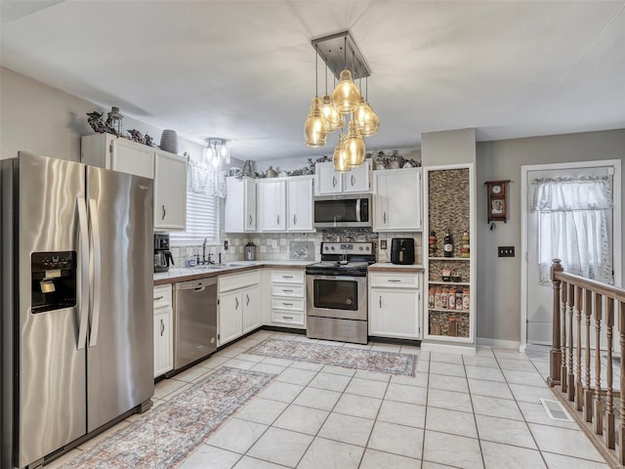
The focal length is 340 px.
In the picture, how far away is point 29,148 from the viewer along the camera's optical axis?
2488mm

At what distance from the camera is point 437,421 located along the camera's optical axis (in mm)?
2273

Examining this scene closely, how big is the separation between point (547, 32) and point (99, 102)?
11.1ft

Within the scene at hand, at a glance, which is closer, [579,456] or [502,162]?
[579,456]

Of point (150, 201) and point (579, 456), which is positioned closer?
point (579, 456)

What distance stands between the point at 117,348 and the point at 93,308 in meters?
0.36

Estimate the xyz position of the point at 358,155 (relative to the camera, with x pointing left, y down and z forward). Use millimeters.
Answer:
(-304, -515, 2195)

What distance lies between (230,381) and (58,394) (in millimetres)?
1323

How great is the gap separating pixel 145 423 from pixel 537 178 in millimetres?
4532

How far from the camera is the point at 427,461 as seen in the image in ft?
6.12

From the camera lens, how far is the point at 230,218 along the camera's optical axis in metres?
4.69

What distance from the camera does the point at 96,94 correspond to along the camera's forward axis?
277cm

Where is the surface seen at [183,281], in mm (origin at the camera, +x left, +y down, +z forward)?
(1175, 430, 3043)

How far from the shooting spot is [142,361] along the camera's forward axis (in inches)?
93.9

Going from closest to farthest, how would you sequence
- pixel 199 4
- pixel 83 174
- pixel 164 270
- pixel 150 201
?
pixel 199 4
pixel 83 174
pixel 150 201
pixel 164 270

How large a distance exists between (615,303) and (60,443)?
3.35m

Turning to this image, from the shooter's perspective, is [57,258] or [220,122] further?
[220,122]

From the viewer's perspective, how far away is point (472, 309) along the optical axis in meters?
3.66

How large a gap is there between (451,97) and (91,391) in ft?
11.2

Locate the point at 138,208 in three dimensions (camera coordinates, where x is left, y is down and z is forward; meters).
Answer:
(1.23, -0.18, 2.37)

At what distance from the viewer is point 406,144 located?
4.38 metres

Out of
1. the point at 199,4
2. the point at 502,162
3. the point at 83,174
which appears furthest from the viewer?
the point at 502,162

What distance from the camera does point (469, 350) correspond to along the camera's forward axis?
12.0 feet
